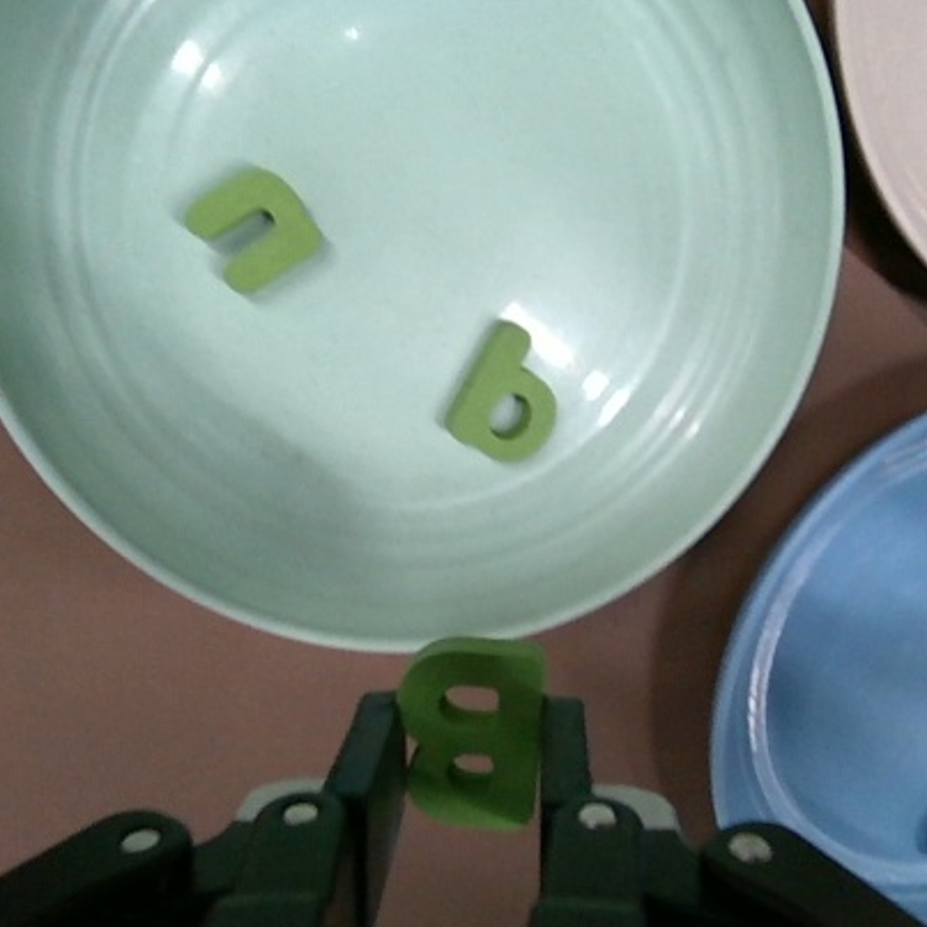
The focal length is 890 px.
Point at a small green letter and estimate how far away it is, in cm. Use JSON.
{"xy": [477, 760], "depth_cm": 15.3}
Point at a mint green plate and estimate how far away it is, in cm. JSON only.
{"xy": [537, 95], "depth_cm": 21.6}
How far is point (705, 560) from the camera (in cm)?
25.9
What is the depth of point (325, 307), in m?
0.215
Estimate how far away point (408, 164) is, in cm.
21.3
